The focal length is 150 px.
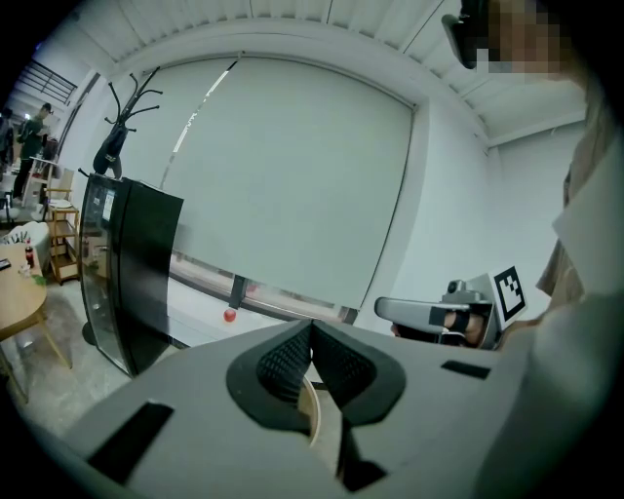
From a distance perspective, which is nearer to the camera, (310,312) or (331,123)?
(331,123)

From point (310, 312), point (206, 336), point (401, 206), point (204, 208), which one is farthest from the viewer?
point (310, 312)

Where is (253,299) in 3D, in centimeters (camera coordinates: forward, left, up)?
(111.8, 47.5, -41.2)

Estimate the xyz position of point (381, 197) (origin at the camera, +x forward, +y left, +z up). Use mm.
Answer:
(980, -504, 378)

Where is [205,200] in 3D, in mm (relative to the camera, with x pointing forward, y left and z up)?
(840, 722, 331)

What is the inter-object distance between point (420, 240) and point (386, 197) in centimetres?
39.6

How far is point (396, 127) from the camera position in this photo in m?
0.940

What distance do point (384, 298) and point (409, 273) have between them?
860 mm

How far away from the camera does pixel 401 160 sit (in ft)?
3.192

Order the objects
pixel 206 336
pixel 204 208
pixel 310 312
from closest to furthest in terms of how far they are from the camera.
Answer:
pixel 206 336
pixel 204 208
pixel 310 312

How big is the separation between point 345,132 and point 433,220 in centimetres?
87.9

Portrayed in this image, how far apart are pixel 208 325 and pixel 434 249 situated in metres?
1.524

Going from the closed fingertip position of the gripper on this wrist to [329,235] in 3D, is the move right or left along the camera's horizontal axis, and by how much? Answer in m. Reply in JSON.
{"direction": "right", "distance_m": 0.102}

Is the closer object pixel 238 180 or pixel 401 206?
pixel 238 180

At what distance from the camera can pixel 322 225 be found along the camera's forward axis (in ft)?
3.107

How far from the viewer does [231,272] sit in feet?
2.981

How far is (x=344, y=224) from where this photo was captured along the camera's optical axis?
3.166 feet

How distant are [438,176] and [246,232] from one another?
1371mm

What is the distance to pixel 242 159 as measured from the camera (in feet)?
2.763

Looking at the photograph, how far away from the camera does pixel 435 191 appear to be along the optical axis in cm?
79.1

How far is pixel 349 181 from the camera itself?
941mm

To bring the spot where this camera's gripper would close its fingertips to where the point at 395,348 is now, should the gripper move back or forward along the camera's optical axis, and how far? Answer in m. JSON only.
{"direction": "back", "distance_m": 0.054}

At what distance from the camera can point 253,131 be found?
827 millimetres

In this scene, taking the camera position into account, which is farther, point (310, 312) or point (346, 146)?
point (310, 312)

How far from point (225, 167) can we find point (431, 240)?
145.5 centimetres

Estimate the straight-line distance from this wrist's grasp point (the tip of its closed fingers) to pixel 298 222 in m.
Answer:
0.853

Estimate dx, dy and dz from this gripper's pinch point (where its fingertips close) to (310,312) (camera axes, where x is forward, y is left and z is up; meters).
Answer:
(1.091, 0.023, -0.488)
